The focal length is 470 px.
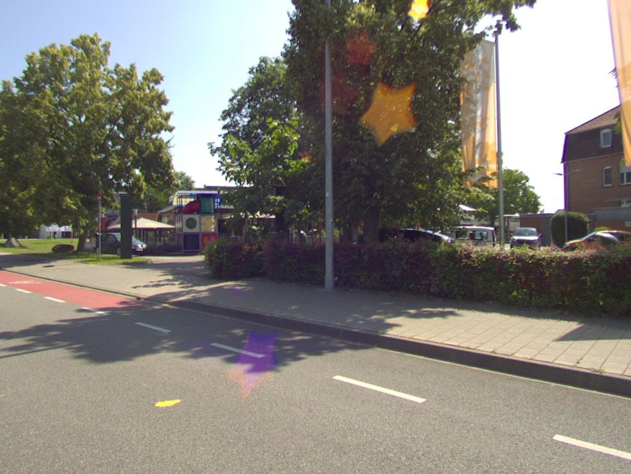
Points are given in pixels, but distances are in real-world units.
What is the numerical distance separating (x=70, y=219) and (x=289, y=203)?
11494 mm

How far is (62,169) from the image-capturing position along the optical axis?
20.5 metres

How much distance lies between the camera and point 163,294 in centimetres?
1070

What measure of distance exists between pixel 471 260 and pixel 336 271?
291 cm

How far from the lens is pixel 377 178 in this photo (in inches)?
445

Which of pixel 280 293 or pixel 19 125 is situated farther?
pixel 19 125

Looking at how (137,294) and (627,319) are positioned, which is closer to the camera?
(627,319)

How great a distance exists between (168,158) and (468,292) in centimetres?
1748

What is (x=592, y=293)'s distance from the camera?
301 inches

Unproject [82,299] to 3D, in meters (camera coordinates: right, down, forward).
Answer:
(-5.24, 1.37, 10.15)

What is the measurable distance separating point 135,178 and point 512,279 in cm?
2020

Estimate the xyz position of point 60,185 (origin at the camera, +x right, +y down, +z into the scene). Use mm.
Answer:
(-11050, -2142, 19362)

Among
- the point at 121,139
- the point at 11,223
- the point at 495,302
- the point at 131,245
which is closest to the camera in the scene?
the point at 495,302

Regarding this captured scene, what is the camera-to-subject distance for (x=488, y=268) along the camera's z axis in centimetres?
849

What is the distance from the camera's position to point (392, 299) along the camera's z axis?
30.4ft

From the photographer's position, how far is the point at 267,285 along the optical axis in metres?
11.1

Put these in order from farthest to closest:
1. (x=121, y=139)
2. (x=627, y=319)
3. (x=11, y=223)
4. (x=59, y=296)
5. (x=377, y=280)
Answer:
(x=11, y=223) > (x=121, y=139) > (x=59, y=296) > (x=377, y=280) > (x=627, y=319)

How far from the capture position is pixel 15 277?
14694 millimetres

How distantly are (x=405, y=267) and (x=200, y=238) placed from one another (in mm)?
23247

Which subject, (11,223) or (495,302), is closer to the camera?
(495,302)

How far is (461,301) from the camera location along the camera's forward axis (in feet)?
28.9

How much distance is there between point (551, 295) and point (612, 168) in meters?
55.7

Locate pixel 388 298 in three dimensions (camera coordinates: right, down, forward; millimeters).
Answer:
(1363, 1137, 9179)
